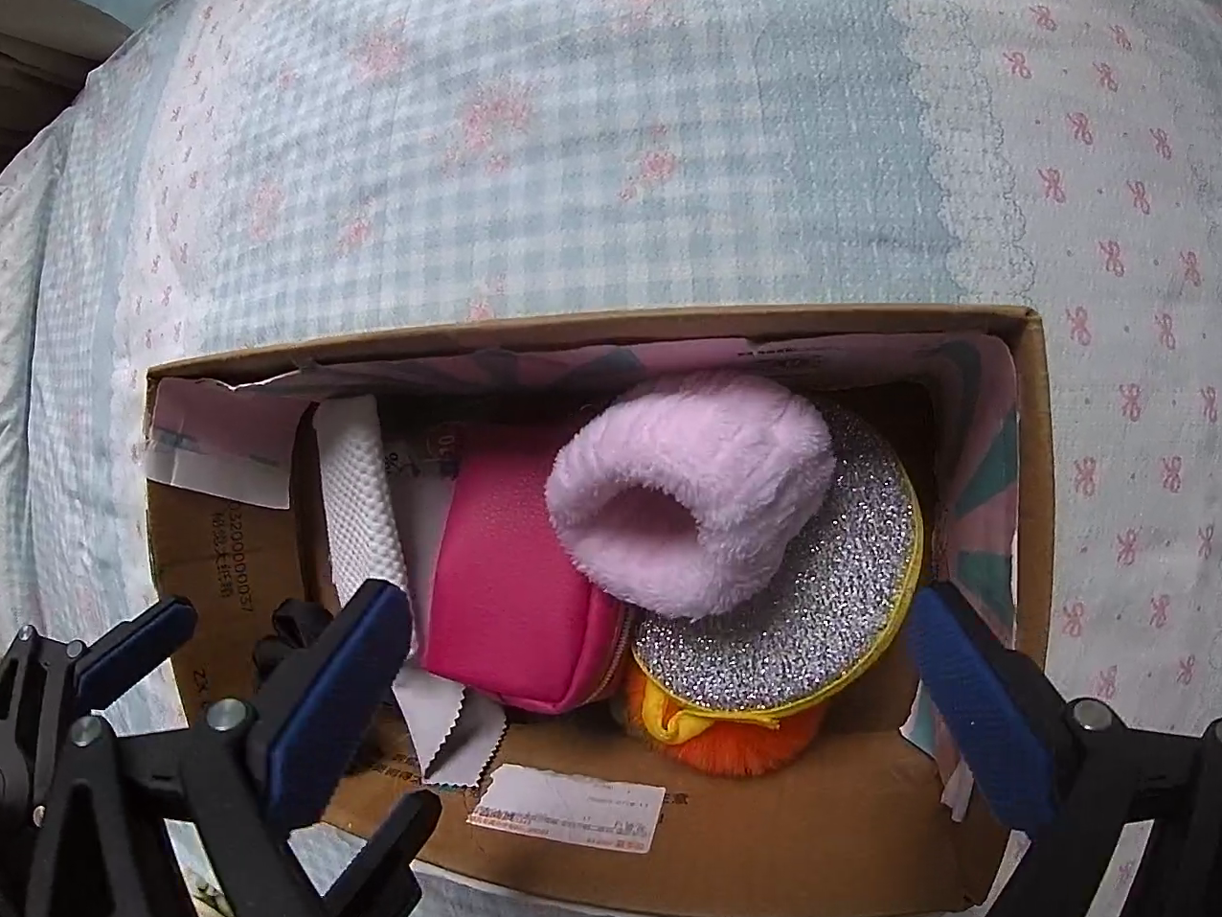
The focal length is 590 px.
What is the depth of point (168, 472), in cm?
18.9
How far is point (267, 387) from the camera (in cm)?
19.2
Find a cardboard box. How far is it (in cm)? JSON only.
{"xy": [852, 832], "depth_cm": 14.7}
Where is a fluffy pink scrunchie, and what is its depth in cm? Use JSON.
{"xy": [682, 494], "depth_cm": 13.1}
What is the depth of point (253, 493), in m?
0.232
